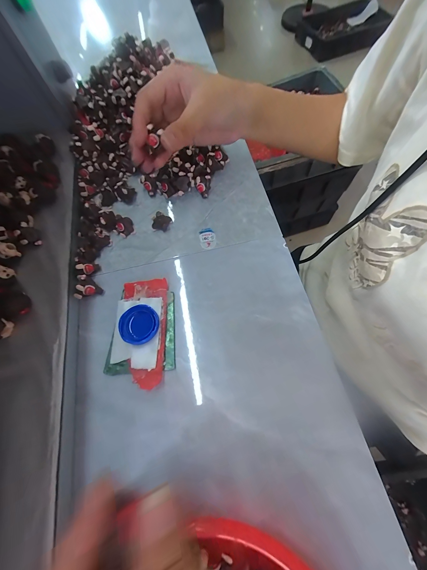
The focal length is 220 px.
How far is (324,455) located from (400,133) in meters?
0.298

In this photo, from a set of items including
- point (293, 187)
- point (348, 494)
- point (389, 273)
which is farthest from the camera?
point (293, 187)

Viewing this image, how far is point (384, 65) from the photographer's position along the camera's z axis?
214mm

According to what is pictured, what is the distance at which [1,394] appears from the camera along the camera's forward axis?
0.632 ft

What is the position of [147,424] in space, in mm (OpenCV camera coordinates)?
(-56, 118, 191)

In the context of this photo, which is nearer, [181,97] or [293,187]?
[181,97]

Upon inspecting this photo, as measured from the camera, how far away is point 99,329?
23.5cm

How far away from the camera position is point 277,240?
25.4cm

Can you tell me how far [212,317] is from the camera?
22.6 cm

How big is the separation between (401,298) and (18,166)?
1.524 ft

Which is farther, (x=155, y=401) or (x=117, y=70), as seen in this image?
(x=117, y=70)

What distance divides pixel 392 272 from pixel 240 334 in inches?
6.03

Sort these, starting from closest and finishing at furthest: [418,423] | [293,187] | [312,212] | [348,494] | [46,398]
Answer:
[348,494] < [46,398] < [418,423] < [293,187] < [312,212]

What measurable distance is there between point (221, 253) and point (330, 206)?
3.376ft

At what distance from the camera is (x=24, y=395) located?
19.0cm

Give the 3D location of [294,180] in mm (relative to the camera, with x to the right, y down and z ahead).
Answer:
(303, -390, 838)

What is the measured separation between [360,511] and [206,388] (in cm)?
14.0

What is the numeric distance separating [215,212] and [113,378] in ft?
0.701

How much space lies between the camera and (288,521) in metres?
0.161

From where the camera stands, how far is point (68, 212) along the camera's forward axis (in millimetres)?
273

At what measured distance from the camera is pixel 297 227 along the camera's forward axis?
112.7 centimetres

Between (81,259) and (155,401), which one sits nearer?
(155,401)

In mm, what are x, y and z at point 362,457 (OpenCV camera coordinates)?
(116, 134, 174)
